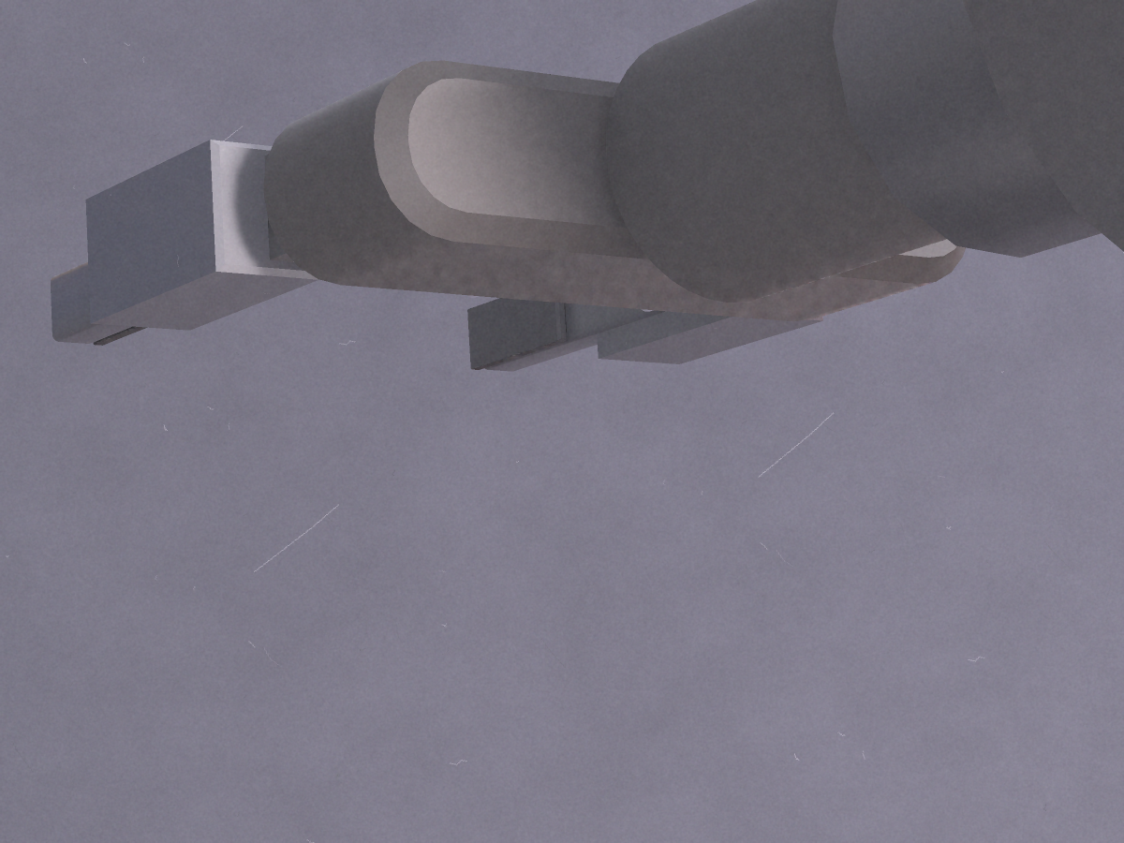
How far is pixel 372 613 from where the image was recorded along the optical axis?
1.595m

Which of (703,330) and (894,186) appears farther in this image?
(703,330)

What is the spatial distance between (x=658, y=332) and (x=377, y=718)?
1.000 meters

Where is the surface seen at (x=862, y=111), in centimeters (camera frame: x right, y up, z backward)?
(3.9, 4.0, -43.4)

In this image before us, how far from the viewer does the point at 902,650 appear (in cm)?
159.0

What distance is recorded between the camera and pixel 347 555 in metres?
1.614

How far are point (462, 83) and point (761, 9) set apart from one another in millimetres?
44

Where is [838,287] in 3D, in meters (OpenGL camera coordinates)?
(0.044, 0.021, -0.526)

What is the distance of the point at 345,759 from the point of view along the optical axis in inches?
60.89

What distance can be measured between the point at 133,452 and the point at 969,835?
45.0cm

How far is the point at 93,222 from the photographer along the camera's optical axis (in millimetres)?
535

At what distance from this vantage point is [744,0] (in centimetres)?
184.1

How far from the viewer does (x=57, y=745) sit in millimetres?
1547

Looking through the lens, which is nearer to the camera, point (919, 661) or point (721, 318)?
point (721, 318)

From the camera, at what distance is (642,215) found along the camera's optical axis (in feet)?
1.585

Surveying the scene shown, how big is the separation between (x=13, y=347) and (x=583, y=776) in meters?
0.377

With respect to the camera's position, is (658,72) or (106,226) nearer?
(658,72)

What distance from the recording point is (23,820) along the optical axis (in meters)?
1.523

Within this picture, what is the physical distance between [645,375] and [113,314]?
3.813ft

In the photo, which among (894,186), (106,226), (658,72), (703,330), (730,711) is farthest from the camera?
(730,711)

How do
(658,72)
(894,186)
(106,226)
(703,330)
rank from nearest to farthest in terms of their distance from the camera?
1. (894,186)
2. (658,72)
3. (106,226)
4. (703,330)

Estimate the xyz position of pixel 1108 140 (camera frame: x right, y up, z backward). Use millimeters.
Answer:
(65, 34, -398)

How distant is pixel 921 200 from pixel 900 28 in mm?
24
